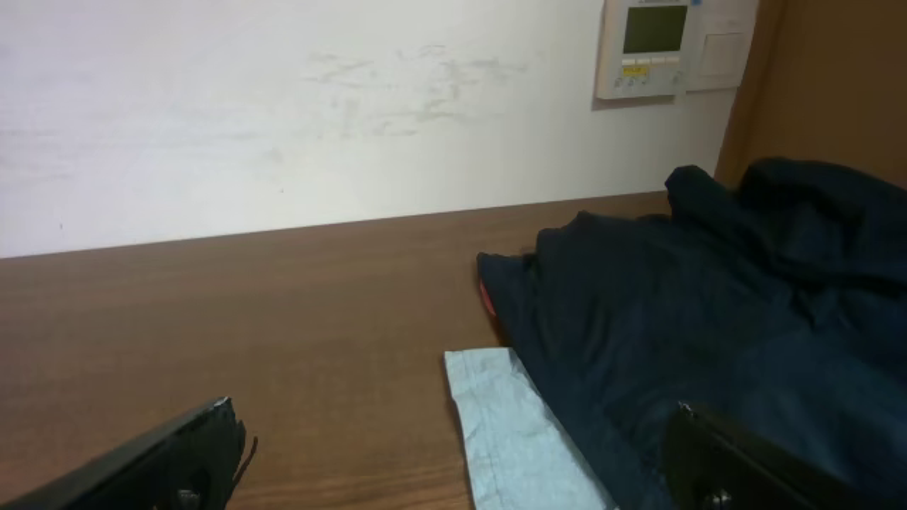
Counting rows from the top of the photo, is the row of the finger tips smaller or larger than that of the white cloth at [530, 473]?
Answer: The row number is smaller for the finger tips.
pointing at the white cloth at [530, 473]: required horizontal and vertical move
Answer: That's 4.8cm right and 16.2cm down.
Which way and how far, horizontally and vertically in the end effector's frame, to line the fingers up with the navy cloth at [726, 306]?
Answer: Go 21.0cm right and 11.0cm down.
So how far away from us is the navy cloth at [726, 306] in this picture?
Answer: Maybe 34.8cm.
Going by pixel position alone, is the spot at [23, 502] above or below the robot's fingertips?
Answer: In the shot, the spot at [23, 502] is below the robot's fingertips.
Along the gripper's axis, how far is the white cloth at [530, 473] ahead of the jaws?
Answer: Something like 12.3cm.
